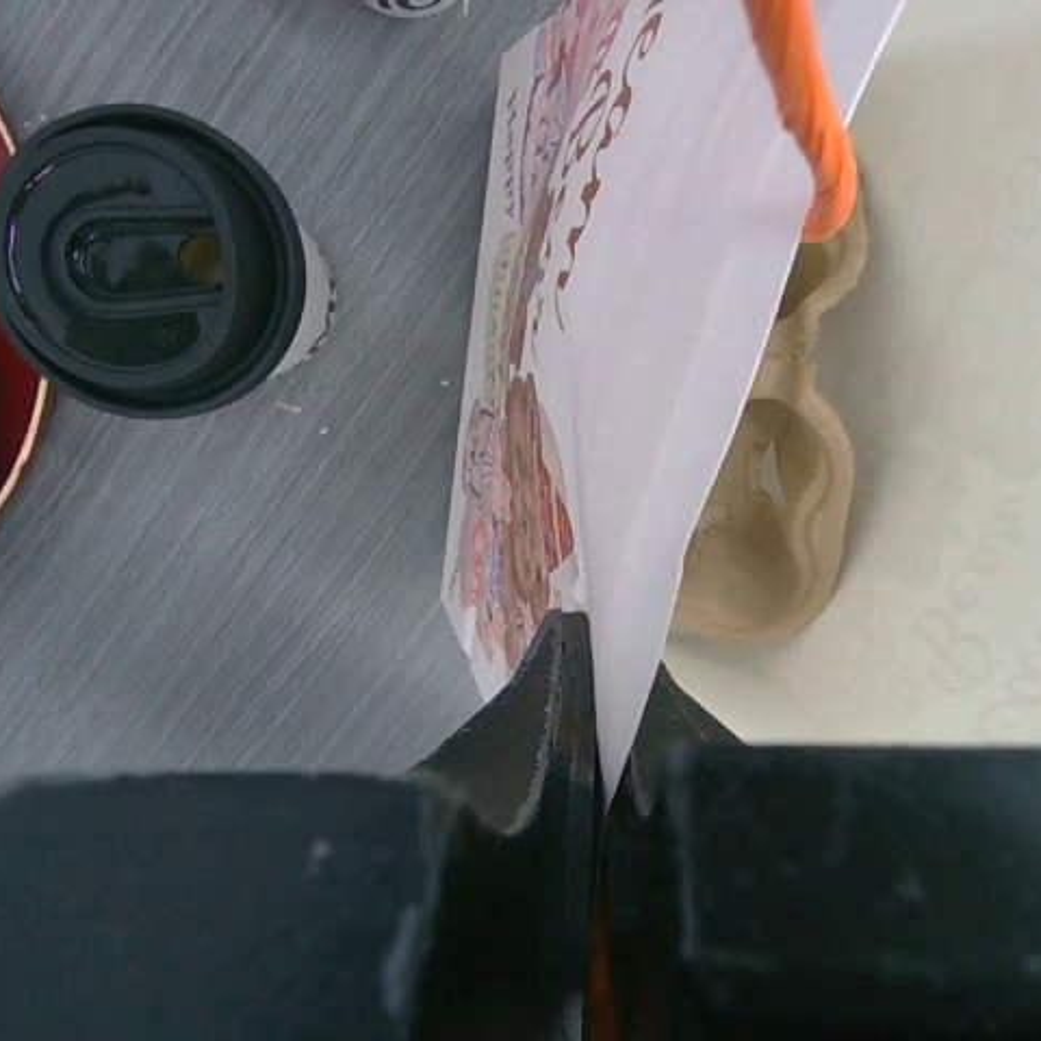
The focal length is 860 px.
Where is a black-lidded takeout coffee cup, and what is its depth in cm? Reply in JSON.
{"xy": [159, 280], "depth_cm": 23.6}
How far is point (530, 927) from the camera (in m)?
0.055
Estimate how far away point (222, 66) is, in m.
0.336
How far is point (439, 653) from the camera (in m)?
0.385
